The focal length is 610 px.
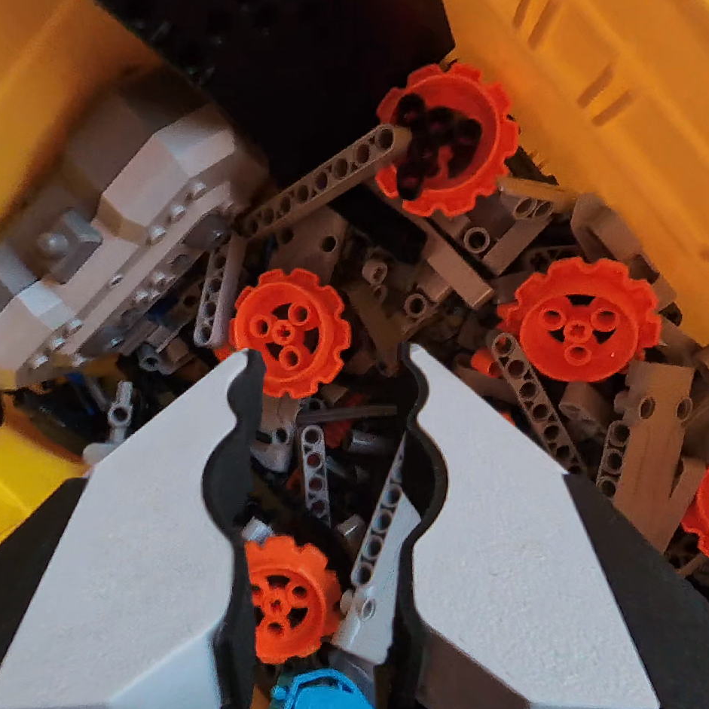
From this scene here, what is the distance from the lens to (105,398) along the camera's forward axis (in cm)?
21.0

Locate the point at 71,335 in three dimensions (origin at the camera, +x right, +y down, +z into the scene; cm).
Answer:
(-8.2, -0.4, 17.3)

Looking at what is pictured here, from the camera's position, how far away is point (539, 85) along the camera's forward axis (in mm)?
158

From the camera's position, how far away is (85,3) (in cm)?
13.6

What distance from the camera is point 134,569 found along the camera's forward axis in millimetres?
76

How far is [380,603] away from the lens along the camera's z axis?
166 millimetres

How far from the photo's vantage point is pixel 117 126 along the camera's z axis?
5.83 inches

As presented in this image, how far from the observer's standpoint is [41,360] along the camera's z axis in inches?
6.66

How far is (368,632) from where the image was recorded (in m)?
0.162

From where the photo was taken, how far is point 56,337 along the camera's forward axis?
6.60 inches
